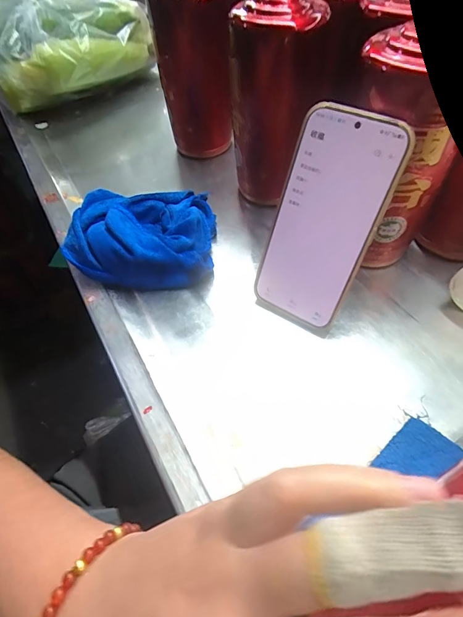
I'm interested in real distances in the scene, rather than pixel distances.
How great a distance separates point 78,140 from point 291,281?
0.46 meters

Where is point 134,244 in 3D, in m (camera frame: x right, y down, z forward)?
(-0.085, -0.056, 0.315)

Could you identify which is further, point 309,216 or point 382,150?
point 309,216

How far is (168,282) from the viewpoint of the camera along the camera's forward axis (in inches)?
13.32

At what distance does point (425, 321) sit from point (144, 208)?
11.01 inches

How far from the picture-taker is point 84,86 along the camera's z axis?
538mm

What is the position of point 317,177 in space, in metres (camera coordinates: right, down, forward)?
(0.061, -0.094, 0.258)

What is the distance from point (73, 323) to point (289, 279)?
1.01 meters

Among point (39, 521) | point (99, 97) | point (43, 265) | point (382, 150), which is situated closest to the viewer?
point (39, 521)

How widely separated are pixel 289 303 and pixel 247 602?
220 millimetres

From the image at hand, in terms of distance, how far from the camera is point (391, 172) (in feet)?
0.76

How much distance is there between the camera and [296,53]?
28.6cm

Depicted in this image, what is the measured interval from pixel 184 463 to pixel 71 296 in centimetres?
100.6

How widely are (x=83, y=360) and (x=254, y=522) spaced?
1.09 m

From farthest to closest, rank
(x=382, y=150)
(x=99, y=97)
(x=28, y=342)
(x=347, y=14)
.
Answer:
1. (x=28, y=342)
2. (x=99, y=97)
3. (x=347, y=14)
4. (x=382, y=150)

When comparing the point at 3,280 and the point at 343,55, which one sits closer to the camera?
the point at 343,55

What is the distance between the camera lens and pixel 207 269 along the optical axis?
0.33 meters

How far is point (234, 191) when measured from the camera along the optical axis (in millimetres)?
419

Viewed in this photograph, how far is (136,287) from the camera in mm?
341

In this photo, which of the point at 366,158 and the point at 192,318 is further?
the point at 192,318

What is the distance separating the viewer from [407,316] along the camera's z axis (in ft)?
1.02

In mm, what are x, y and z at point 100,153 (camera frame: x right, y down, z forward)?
(-219, -259, 605)

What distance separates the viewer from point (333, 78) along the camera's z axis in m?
0.32
